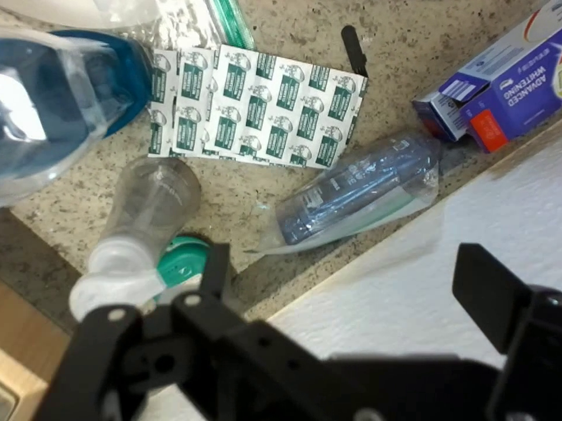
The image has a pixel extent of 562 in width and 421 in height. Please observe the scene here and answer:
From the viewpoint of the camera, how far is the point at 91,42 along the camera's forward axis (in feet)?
0.934

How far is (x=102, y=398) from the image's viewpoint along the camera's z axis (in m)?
0.081

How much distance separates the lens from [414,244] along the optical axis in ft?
1.137

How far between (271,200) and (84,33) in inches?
8.51

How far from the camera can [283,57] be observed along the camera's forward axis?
0.379 meters

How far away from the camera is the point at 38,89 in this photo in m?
0.183

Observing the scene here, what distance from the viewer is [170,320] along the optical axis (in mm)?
112

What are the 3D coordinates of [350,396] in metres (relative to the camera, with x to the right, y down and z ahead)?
(0.012, 0.032, 0.075)

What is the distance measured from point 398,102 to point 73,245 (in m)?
0.345

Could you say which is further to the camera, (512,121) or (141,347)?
(512,121)

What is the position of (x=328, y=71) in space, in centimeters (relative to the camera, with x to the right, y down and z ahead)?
(4.1, -12.2, 38.0)

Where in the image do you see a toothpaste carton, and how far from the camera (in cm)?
(544,76), 31.4 cm

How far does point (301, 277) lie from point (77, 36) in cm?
26.2

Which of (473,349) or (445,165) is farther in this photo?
(445,165)

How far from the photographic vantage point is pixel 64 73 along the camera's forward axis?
19.8cm

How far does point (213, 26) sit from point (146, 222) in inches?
6.99

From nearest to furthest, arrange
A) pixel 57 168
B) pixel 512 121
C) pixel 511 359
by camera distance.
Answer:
pixel 511 359 < pixel 57 168 < pixel 512 121

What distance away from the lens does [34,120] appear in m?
0.183
